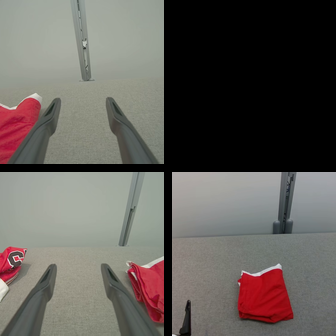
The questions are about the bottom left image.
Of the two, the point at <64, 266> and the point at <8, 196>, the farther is the point at <8, 196>.
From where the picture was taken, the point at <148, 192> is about 66.6cm away.
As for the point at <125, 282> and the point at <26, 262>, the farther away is the point at <26, 262>.
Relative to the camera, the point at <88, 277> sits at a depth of 30.5cm.
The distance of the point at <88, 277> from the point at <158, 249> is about 37.6cm.
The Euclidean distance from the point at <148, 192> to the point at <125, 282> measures 64.7cm.
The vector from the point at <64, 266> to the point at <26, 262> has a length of 14.2cm.
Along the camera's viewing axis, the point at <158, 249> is 48.8cm out.
